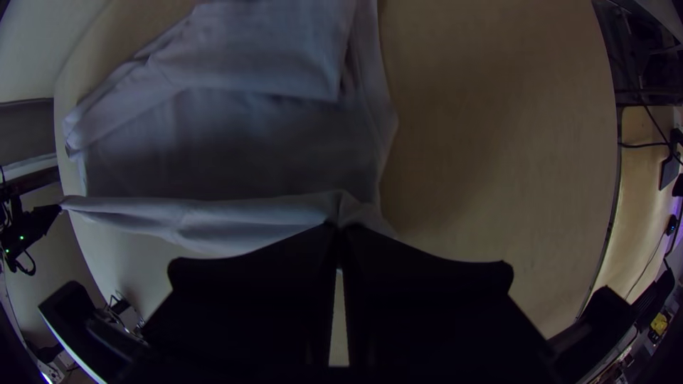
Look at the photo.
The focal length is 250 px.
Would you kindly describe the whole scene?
The scene is a dimly lit workspace seen from above, with a light-coloured table and a greyish cloth spread over part of it. Dark gripper parts fill the lower middle, and another dark gripper with a small green light is at the left edge. Cables and equipment can be seen around the sides.
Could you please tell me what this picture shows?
A dark gripper is at a pale tabletop where a greyish piece of fabric lies partly folded, with another gripper holding its corner on the left.
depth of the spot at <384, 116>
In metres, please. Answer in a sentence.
In camera coordinates, the spot at <384, 116> has a depth of 0.184 meters.
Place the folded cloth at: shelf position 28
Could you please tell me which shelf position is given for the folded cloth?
The folded cloth should go to shelf position 28.
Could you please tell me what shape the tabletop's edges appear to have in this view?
The tabletop's edges look curved in this wide-angle view.
